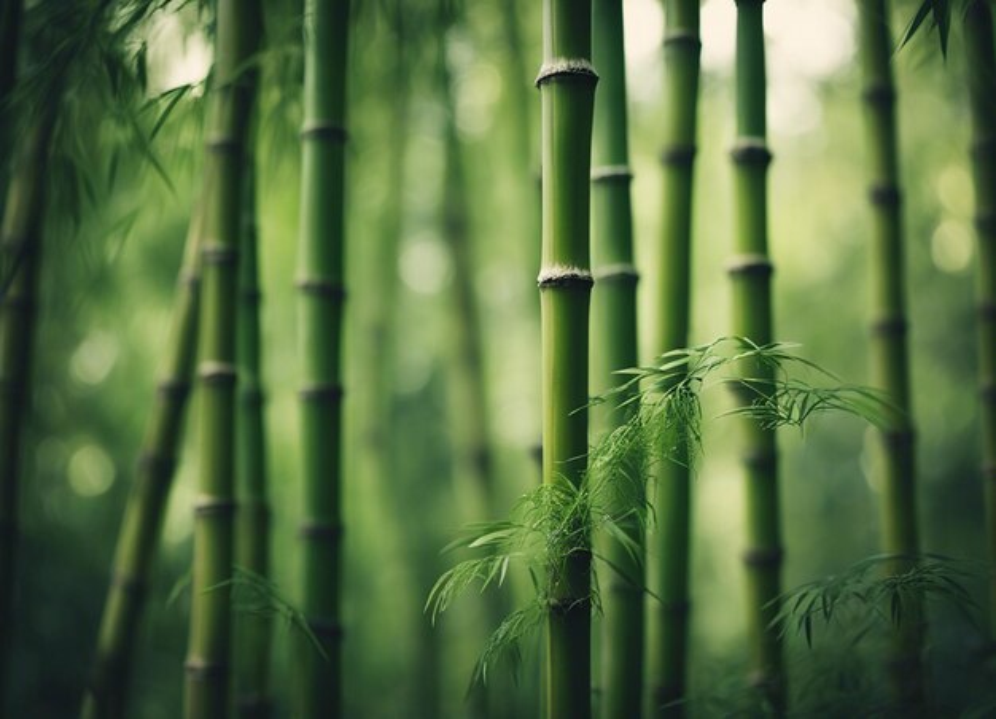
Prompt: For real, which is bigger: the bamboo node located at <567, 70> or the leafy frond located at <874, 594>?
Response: the leafy frond

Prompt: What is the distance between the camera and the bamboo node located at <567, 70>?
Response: around 2.22 metres

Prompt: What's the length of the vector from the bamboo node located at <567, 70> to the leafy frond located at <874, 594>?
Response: around 1.06 metres

